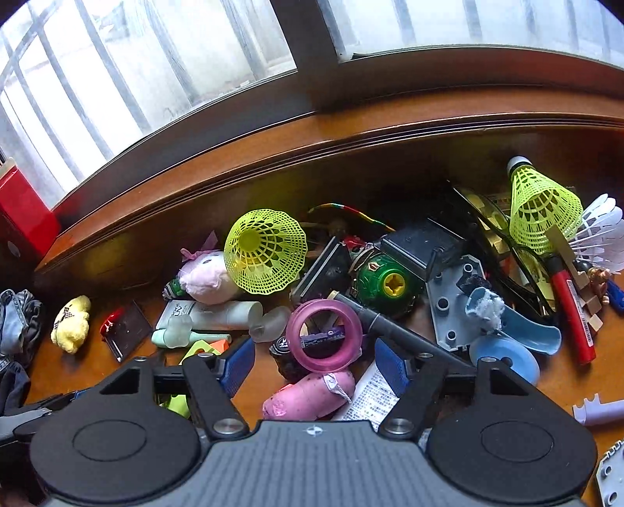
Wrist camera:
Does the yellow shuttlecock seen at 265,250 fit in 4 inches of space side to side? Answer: Yep
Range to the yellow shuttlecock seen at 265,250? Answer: Approximately 0.223 meters
